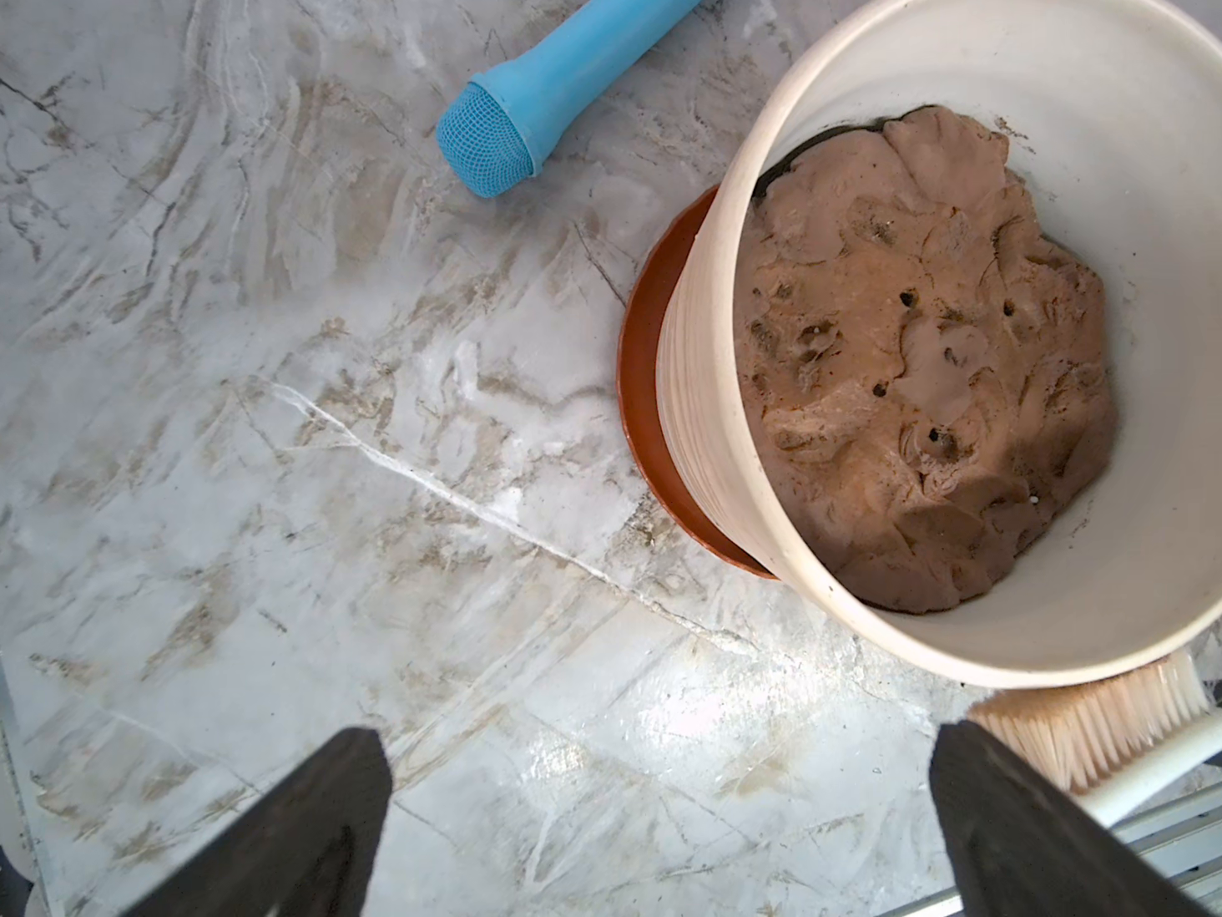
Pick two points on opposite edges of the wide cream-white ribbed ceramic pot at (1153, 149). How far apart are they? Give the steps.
True size: about 21.2 cm
Opposite edges: (846, 624), (1196, 23)
Size in the image = sqrt((1196 - 846)^2 + (624 - 23)^2) = 695 px
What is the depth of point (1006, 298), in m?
0.225
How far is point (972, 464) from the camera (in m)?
0.225
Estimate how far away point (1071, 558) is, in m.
0.218
